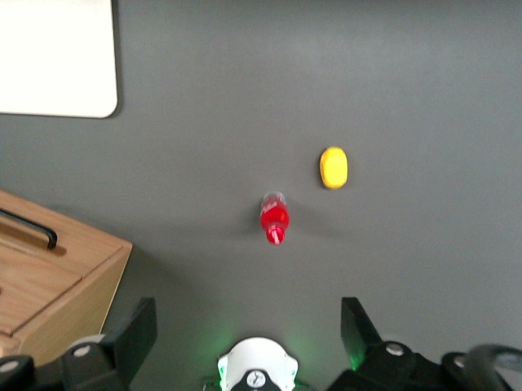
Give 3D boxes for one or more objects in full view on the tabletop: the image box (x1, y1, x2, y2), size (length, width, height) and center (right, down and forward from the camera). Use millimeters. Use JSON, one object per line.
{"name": "red bottle", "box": [260, 192, 290, 245], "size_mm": [46, 35, 191], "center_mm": [25, 33, 566]}
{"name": "yellow oval object", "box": [320, 147, 348, 189], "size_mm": [79, 50, 40], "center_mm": [142, -56, 620]}

